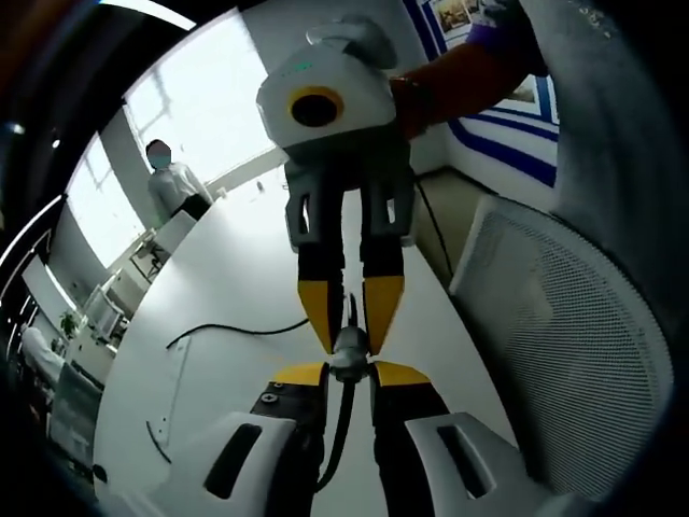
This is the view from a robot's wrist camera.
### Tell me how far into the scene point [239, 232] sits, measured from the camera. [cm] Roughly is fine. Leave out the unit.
85

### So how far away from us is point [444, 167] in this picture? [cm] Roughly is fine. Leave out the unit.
232

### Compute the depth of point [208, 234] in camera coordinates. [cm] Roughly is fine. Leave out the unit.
104

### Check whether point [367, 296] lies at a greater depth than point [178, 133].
No

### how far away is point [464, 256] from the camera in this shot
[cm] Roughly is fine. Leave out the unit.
30

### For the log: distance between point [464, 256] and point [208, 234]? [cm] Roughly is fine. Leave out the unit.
118

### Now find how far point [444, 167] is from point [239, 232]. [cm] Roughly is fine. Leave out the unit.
233

